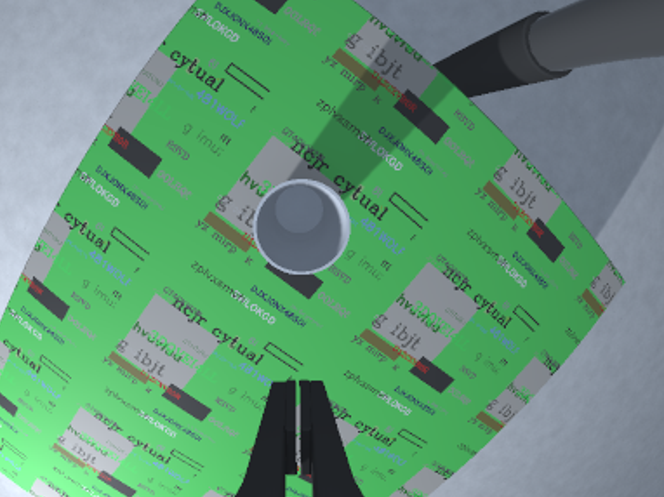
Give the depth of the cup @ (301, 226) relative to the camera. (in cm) ~48.2 cm.
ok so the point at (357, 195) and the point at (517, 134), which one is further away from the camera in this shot The point at (517, 134).
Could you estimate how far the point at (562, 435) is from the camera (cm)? ~145.0 cm.
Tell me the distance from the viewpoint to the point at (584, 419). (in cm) ~144.7 cm.
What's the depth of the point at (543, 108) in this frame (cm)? ~112.4 cm.
